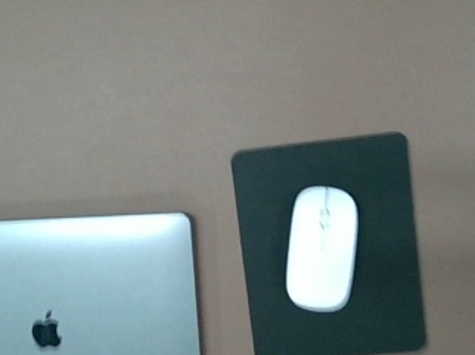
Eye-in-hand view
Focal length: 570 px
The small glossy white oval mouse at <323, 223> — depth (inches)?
20.6in.
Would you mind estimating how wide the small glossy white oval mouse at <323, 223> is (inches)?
2.3in.
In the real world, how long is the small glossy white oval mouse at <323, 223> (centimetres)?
11.4cm.
